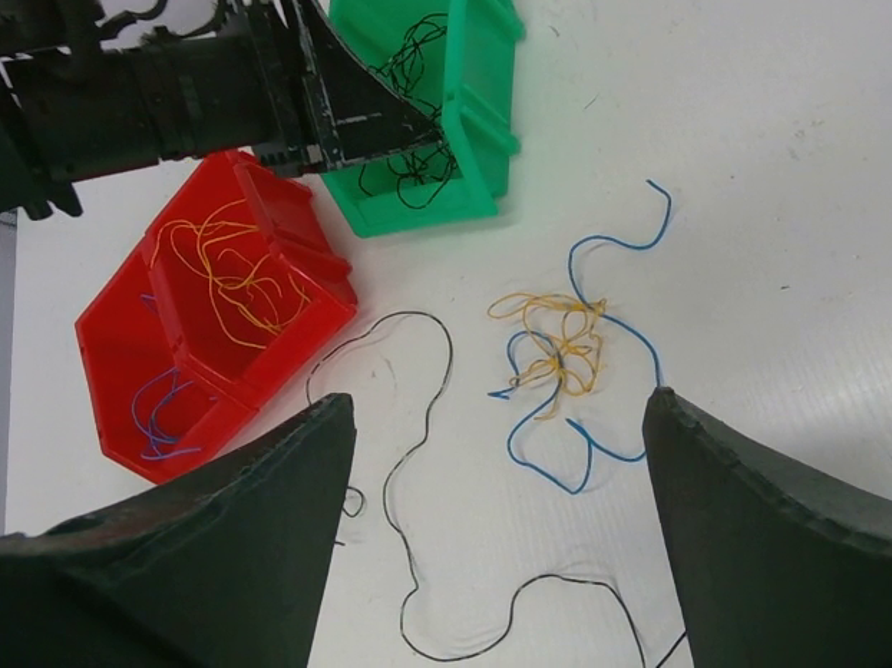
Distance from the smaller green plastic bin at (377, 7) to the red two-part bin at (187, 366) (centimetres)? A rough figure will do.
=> 30cm
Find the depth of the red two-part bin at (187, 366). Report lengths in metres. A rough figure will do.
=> 0.46m
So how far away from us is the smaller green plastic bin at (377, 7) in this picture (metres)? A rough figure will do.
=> 0.45m
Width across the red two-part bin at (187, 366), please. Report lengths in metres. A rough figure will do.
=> 0.25m
